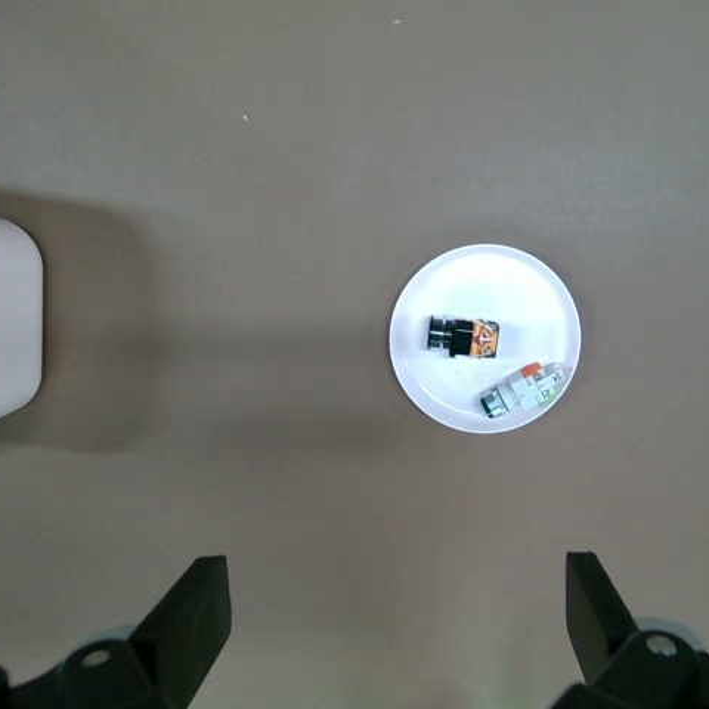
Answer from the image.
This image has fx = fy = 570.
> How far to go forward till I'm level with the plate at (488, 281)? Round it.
~0.40 metres
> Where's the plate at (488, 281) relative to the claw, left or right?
right
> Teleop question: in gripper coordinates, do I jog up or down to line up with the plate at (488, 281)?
up
